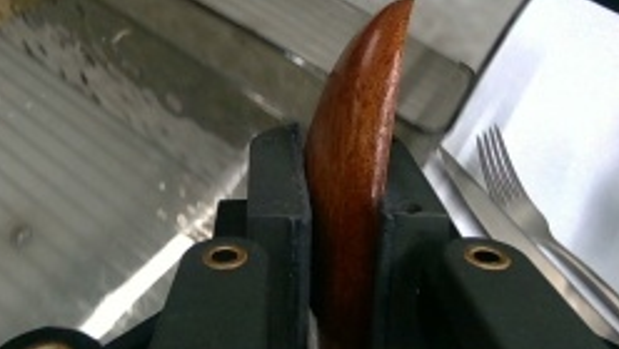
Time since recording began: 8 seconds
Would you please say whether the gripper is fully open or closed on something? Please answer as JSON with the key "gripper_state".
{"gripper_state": "closed on something"}

Range to the spot at pixel x=188, y=83 in millimetres? No need to be exact. Digits only.
221

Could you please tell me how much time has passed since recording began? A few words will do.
8 seconds

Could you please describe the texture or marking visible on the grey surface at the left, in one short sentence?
It has parallel ridges or lines running along it.

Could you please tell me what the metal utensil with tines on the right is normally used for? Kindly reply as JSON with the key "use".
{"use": "picking up and eating food"}

What's the z-distance of the spot at pixel x=358, y=335 from the camera in millimetres? No need to be exact. Digits only.
79

farther from camera: the brown wooden utensil located at x=358, y=148 or the spot at pixel x=597, y=118?
spot at pixel x=597, y=118

